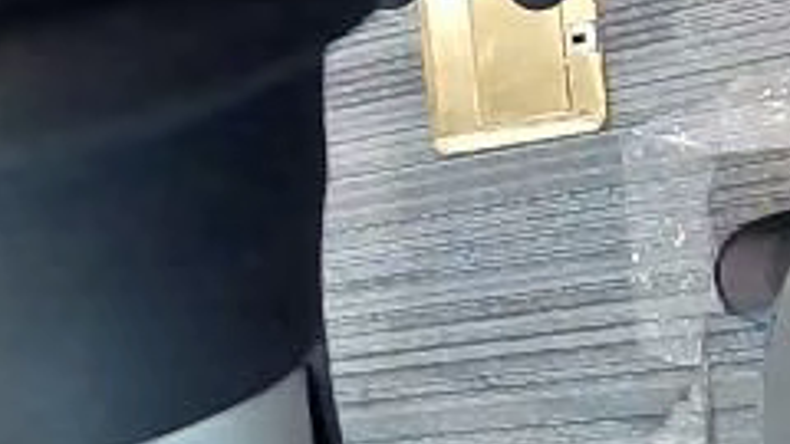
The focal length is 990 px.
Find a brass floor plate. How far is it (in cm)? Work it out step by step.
Position in the image: (515, 54)
Edge pixels: (421, 64), (601, 46)
Apparent size = sqrt((601 - 421)^2 + (64 - 46)^2) = 181 px
True size ≈ 11.1 cm
Distance = focal length * true size / apparent size = 990 * 11.1 / 181 = 60.7 cm
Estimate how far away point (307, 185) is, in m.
0.074
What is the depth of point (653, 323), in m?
0.591
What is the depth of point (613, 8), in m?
0.600
